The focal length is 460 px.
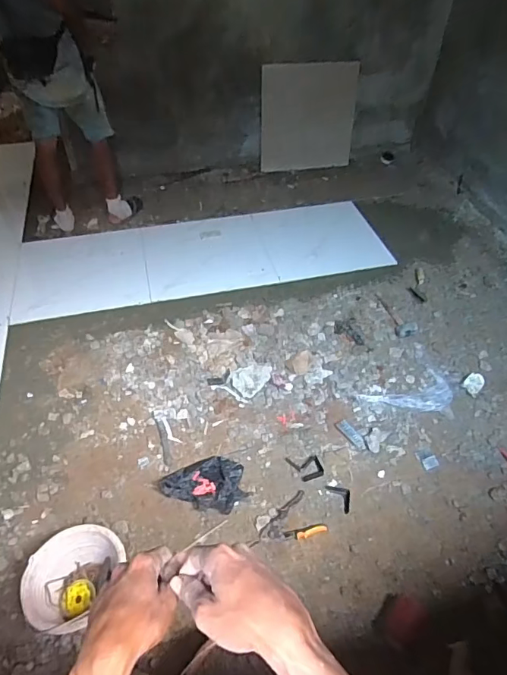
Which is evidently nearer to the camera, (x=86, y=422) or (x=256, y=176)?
(x=86, y=422)

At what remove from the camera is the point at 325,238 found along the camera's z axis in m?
2.195

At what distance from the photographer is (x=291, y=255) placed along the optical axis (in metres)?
2.183

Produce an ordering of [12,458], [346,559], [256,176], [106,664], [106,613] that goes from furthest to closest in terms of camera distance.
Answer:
[256,176]
[12,458]
[346,559]
[106,613]
[106,664]

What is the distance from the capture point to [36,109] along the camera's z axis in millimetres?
1971

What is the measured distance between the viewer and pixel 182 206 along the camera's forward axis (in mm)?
2520

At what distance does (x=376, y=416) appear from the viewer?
1.670 m

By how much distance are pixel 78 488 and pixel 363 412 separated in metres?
1.000

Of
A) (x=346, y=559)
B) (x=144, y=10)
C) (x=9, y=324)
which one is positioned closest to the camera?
(x=346, y=559)

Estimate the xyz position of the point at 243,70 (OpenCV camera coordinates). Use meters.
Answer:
(-0.054, -1.405, 2.446)

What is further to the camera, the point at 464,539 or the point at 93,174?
the point at 93,174

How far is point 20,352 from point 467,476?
1682mm

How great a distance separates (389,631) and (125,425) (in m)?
1.028

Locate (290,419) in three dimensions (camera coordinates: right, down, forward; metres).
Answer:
(0.133, 0.297, 1.675)

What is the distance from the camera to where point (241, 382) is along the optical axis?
1.772 meters

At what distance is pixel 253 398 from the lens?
173.2cm

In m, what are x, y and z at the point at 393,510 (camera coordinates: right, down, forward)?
(0.442, 0.547, 1.466)

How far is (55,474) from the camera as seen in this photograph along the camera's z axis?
4.939 feet

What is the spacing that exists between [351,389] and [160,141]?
174.9 centimetres

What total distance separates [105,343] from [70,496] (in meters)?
0.641

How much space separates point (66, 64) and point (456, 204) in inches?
79.70

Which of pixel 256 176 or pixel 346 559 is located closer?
pixel 346 559

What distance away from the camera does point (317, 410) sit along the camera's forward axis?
5.557 ft
